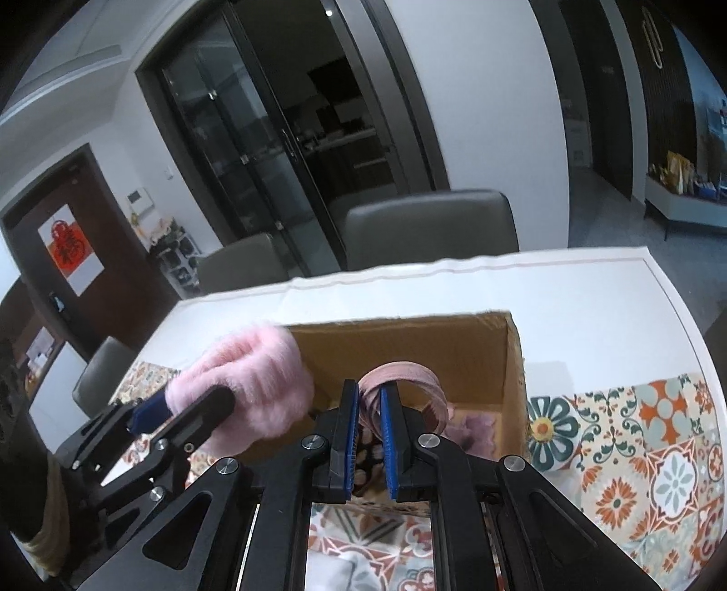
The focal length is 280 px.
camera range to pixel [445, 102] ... 88 centimeters
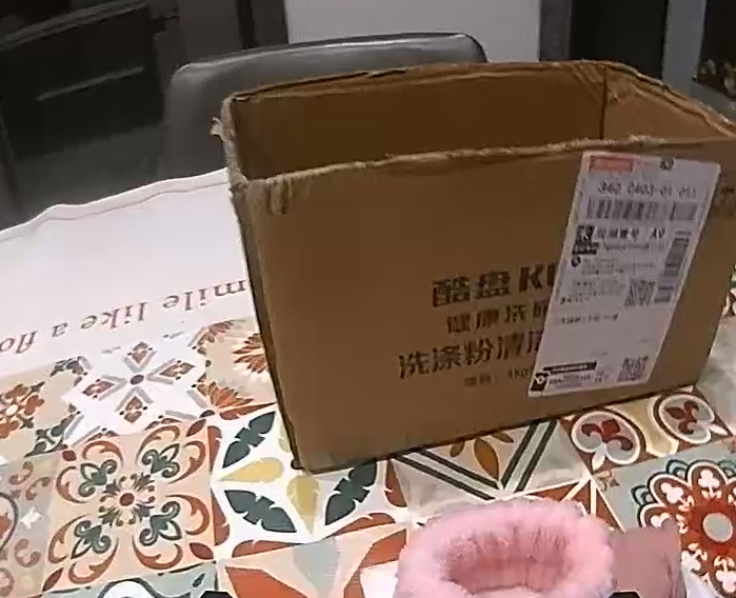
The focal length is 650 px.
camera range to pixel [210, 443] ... 33 centimeters
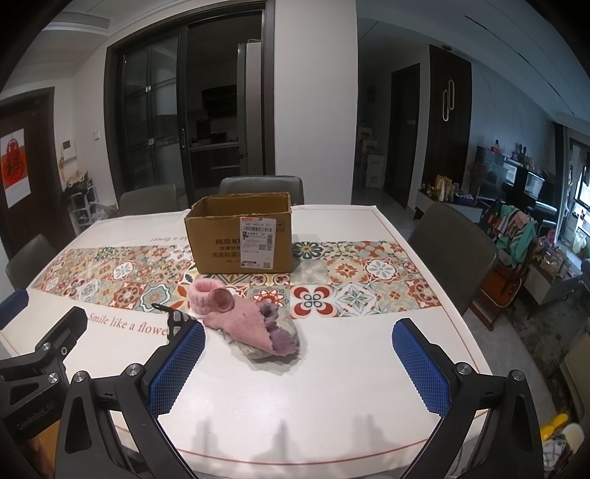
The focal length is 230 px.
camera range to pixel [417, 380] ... 8 centimeters
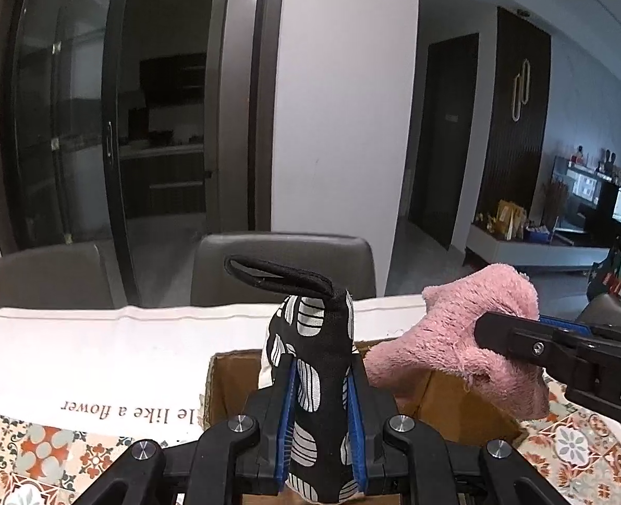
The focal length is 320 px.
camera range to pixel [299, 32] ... 107 centimeters
